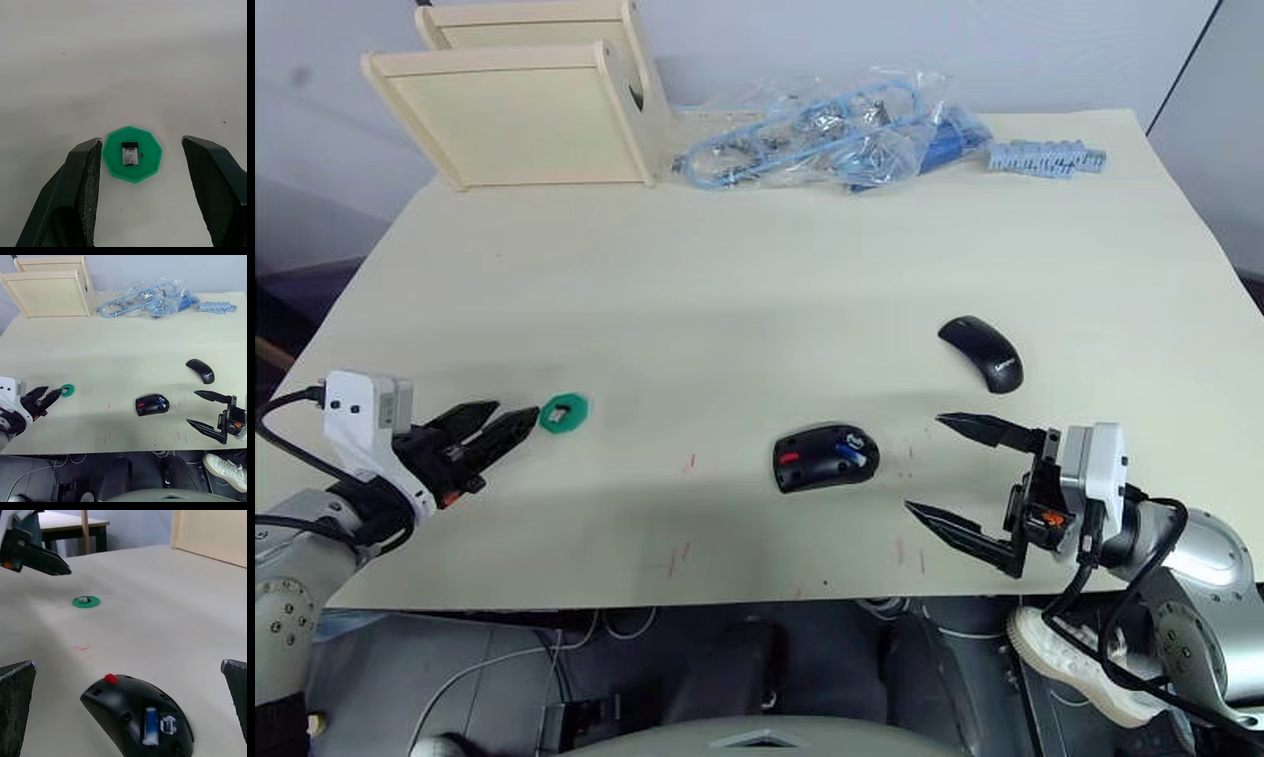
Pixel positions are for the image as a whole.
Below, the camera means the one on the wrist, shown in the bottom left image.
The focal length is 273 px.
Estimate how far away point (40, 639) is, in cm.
37.4
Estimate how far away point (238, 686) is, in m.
0.093
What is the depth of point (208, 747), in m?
0.214
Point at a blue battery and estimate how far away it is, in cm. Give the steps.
Position in the image: (151, 727)
Endpoints: (150, 706), (150, 745)
Apparent size = 745 - 706 = 39 px
Real size: about 3.0 cm
Distance = focal length * real size / apparent size = 273 * 3.0 / 39 = 21.0 cm
